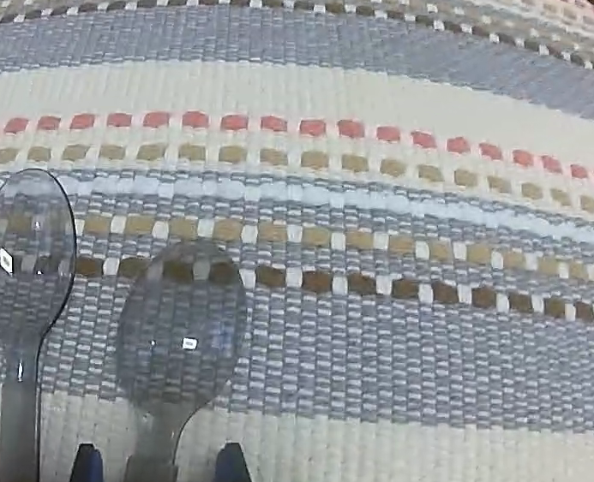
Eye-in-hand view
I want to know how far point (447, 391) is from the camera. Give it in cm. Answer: 13.6 centimetres.
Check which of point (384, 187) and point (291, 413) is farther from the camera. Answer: Point (384, 187).
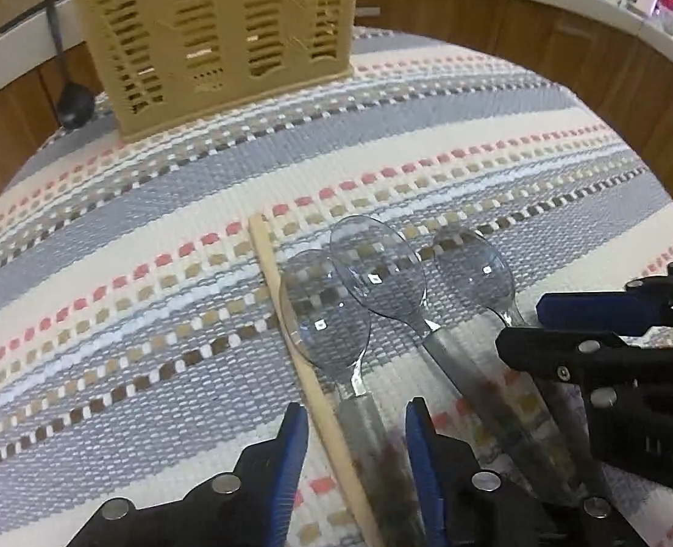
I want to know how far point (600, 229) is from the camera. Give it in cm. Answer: 19.2 centimetres.
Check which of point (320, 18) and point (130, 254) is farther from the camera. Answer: Point (320, 18).
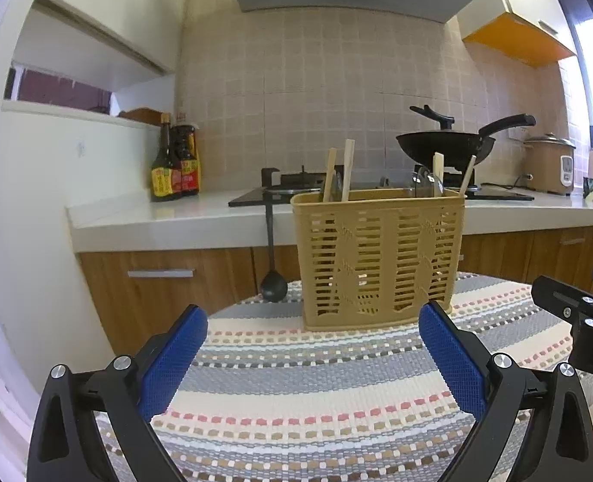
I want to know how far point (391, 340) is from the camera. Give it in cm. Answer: 25.3 centimetres.
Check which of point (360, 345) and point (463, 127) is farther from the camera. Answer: Point (463, 127).
